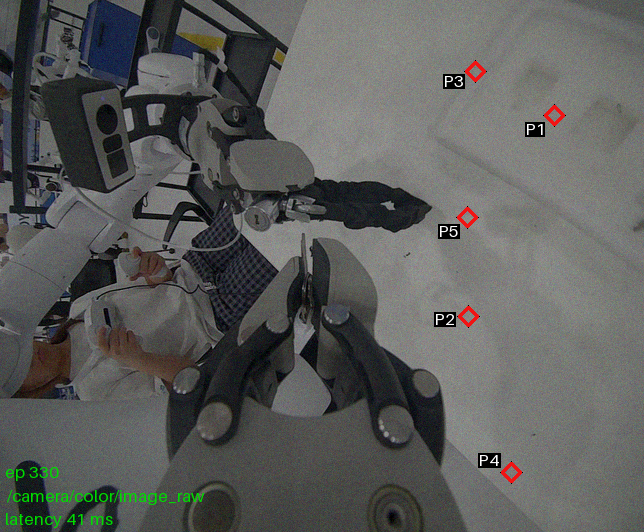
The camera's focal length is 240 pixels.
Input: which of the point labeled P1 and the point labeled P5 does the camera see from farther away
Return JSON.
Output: {"answer": "point labeled P5"}
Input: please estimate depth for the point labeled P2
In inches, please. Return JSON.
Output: {"answer_in": 14}
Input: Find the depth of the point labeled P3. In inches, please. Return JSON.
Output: {"answer_in": 12}
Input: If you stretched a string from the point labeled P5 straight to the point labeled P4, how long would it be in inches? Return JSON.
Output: {"answer_in": 15}
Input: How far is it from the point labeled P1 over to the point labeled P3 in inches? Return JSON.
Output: {"answer_in": 4}
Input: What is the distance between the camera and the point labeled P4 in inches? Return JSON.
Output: {"answer_in": 12}
